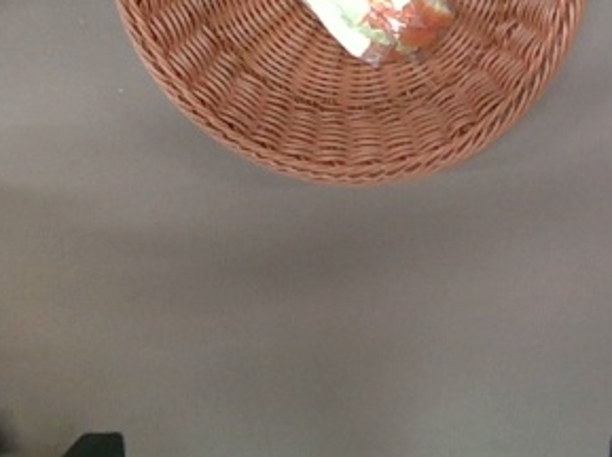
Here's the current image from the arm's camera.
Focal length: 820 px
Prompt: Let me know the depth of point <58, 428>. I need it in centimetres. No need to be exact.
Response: 72 centimetres

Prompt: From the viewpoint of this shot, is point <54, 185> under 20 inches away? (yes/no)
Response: No

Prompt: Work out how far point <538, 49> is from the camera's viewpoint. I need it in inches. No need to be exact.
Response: 19 inches

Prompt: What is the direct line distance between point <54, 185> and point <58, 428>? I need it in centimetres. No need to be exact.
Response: 21 centimetres

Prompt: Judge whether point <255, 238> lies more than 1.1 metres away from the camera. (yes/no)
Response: No

